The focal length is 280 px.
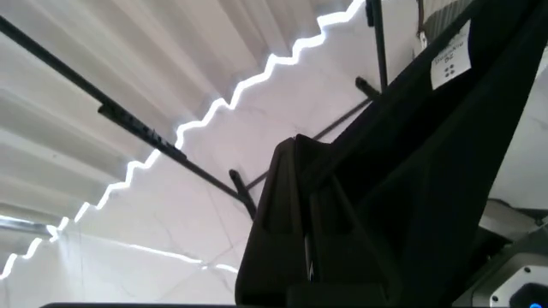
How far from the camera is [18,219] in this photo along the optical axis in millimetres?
1406

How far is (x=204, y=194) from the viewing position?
1330 mm

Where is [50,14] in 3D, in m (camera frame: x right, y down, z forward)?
(-0.727, -0.460, 0.916)

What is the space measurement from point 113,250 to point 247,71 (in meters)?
1.120

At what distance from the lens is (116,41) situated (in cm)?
105.8

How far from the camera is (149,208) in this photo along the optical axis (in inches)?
55.16

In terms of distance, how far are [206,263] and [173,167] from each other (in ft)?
1.776

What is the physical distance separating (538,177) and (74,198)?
1.955 m

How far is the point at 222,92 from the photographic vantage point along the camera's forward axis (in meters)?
1.445

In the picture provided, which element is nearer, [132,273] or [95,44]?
[95,44]

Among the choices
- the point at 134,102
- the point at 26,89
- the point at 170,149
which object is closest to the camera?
the point at 170,149

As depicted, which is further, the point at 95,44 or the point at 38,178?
the point at 38,178

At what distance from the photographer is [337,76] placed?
4.419ft

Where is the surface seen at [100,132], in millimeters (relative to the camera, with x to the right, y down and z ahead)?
(-788, -102, 1283)

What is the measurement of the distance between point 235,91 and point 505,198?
121.6cm

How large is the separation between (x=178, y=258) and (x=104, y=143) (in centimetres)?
65.5

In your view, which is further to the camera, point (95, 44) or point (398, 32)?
point (398, 32)

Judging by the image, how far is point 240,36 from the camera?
4.198ft

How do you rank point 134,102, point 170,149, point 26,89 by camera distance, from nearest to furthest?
point 170,149, point 26,89, point 134,102

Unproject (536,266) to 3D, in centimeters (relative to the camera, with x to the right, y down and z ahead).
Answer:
(36.2, 15.4, 37.8)

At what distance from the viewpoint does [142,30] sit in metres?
1.079

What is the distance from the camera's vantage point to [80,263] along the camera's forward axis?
1393 mm

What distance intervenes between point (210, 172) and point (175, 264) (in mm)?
443
